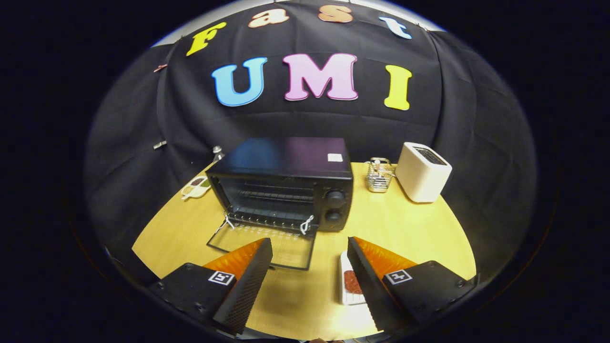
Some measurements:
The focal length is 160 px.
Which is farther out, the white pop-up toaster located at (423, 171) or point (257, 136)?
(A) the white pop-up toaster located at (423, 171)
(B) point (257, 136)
B
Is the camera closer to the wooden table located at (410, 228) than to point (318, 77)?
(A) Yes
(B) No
A
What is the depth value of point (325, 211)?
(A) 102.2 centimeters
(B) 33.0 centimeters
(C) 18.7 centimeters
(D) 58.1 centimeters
B
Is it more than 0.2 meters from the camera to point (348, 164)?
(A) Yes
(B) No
A
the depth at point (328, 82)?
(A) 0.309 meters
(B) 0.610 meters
B
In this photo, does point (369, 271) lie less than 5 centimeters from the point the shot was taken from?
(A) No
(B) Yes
A
